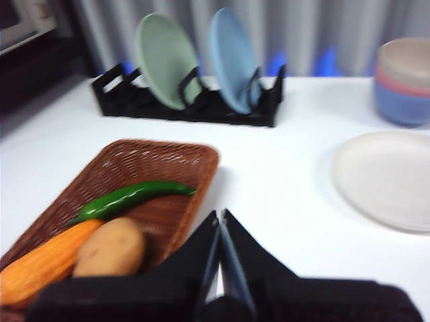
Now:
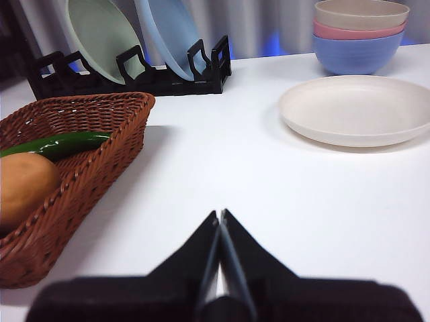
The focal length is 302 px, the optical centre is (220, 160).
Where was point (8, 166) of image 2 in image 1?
[110, 240]
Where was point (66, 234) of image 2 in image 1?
hidden
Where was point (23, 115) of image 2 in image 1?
[101, 158]
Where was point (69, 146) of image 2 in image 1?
[145, 195]
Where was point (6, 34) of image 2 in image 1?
[67, 37]
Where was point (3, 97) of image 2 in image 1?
[67, 104]
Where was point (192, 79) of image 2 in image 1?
[247, 112]
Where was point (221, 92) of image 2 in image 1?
[274, 124]
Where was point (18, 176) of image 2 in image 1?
[119, 251]
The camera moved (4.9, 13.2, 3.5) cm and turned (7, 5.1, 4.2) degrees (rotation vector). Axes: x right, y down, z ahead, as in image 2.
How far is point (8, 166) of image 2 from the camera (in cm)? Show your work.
In image 1: (110, 240)
Lens distortion: small
Corrected for the turn = (110, 240) rotated by (-7, -5.1, -4.2) degrees = (81, 295)
Parallax in y = 295 − 166 = 129 px
Pixels from centre = 295 − 160 = 135 px
Depth = (focal length × move down − pixels from centre × move ahead) ÷ parallax = (302 × 13.2 − 135 × 3.5) ÷ 129 = (3986.4 − 472.5) ÷ 129 = 3513.9 ÷ 129 = 27.2 cm
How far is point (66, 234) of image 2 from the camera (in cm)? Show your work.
In image 1: hidden, so can't triangulate
Depth by eye ≈ 27.5 cm
